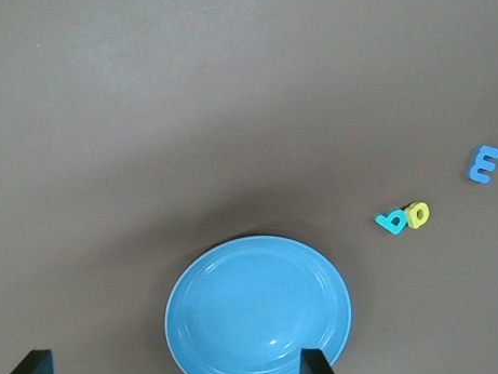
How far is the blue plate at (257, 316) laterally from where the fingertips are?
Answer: 6.8 centimeters right
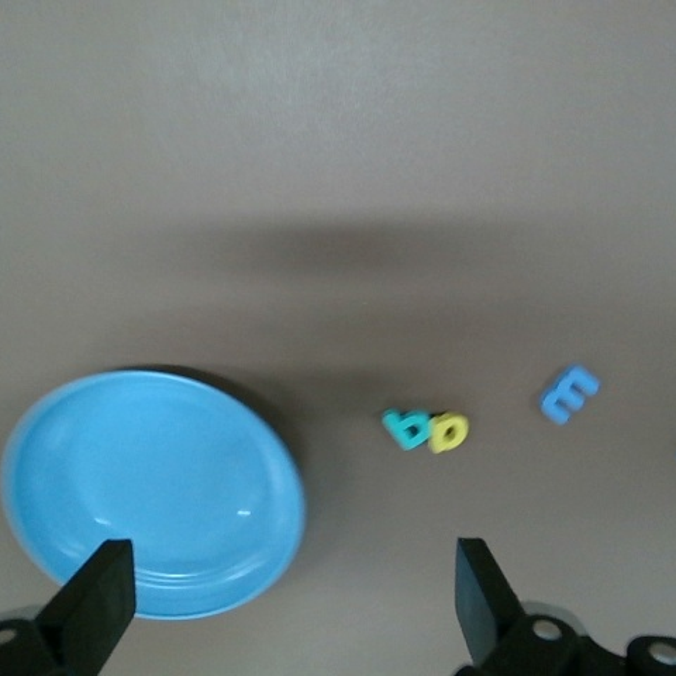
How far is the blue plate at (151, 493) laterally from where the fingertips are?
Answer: 11.7 centimeters left
